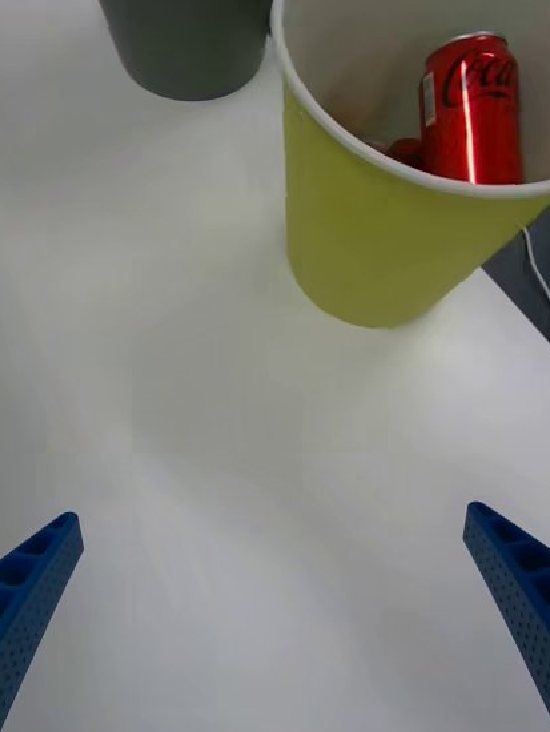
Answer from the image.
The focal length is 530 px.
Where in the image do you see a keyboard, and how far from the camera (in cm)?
No keyboard visible
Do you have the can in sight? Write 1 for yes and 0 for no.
1
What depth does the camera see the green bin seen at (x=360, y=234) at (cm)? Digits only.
32.4
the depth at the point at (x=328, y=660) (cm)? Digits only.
38.1
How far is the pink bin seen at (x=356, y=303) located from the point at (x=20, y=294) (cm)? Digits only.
Pink bin not visible
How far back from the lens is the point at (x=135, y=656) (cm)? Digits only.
37.2
